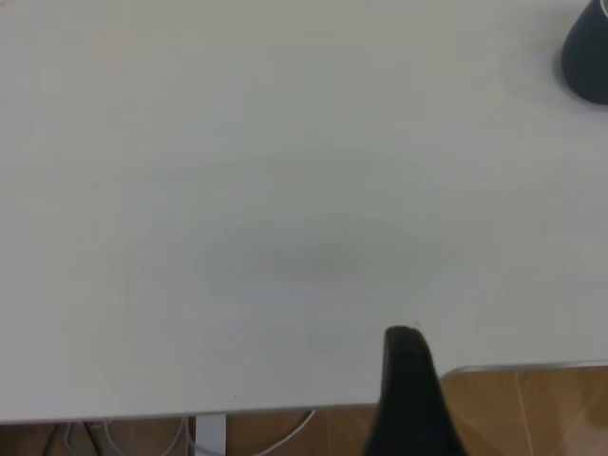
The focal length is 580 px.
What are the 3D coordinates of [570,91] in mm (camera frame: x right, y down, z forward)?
(248, -137, 562)

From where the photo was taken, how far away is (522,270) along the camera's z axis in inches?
19.20

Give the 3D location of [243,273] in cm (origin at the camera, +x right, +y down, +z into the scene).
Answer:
(-5.6, 3.2, 48.8)

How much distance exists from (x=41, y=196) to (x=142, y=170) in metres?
0.090

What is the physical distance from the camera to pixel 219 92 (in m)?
0.565

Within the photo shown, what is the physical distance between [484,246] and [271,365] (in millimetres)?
205

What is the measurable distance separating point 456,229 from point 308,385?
7.24 inches

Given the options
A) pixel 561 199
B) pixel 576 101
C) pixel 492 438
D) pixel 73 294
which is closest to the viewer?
pixel 73 294

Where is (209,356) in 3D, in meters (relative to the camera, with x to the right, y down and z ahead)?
(-0.080, 0.096, 0.460)

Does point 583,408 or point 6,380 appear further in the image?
point 583,408

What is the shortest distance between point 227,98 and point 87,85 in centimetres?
13.7

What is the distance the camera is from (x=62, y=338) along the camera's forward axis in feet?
1.532

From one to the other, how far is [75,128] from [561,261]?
0.450 metres

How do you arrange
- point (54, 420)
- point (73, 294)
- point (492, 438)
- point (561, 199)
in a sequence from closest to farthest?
point (54, 420) < point (73, 294) < point (561, 199) < point (492, 438)

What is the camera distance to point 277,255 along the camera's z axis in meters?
0.495

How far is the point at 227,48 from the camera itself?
1.928 ft

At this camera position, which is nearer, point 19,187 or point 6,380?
point 6,380

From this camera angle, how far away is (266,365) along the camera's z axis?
45.6 centimetres

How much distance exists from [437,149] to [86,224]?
32.0cm

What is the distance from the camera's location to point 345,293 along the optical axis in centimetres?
48.0

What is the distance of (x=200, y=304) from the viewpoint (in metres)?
0.477

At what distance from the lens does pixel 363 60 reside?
581 millimetres

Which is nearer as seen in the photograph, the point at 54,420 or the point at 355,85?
the point at 54,420
